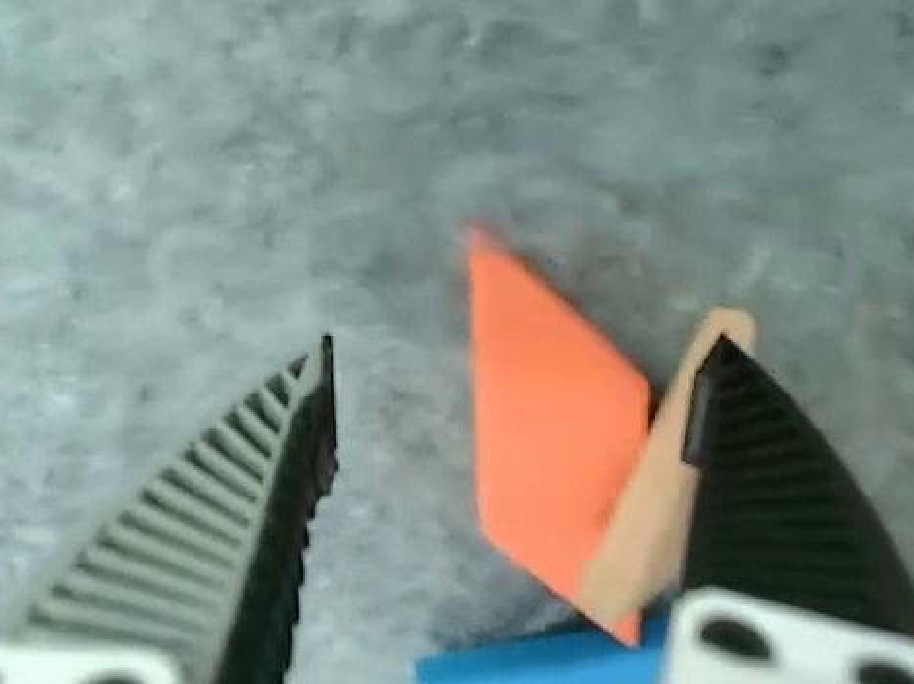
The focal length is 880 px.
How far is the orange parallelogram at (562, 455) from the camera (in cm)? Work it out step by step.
Actual size ≈ 4.8 cm
Edge pixels: (557, 295), (567, 598)
Size in pixels = √((567 − 557)² + (598 − 295)²) = 303 px
Distance from the camera = focal length × actual size ÷ size in pixels = 880 × 4.8 ÷ 303 = 13.9 cm
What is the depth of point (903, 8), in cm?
12.4
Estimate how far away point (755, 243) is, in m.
0.13
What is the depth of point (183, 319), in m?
0.13
